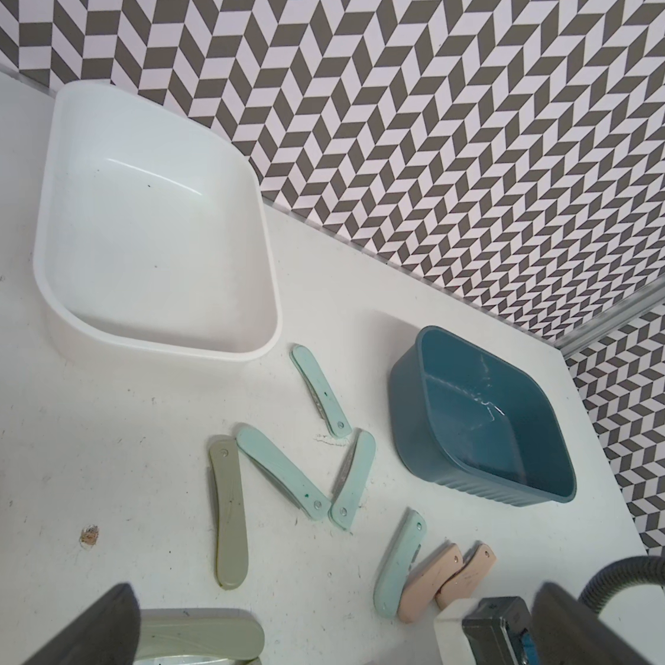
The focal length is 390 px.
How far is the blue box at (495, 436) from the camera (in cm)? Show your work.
Actual size ≈ 26.4 cm
Opposite edges: (389, 381), (575, 478)
Size in the image = √((575 − 389)² + (478 − 381)²) = 210 px
Depth = focal length × actual size / size in the image = 390 × 26.4 / 210 = 49.0 cm
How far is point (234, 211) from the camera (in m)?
0.41
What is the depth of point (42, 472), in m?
0.24
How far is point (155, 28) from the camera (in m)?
0.37
